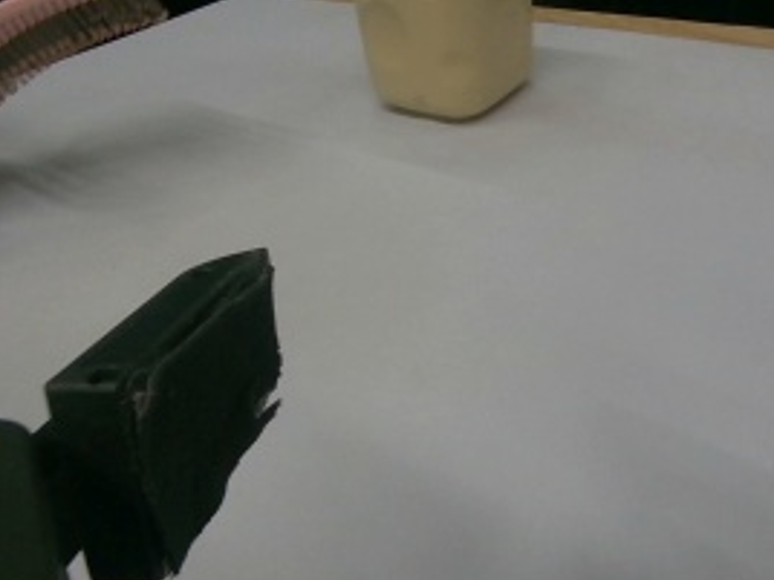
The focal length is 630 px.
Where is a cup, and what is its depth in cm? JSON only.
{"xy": [440, 4], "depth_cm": 31.9}
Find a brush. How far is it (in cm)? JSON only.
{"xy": [24, 27], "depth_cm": 28.0}
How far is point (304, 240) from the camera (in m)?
0.29
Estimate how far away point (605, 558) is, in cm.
16.0
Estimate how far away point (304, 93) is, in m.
0.43
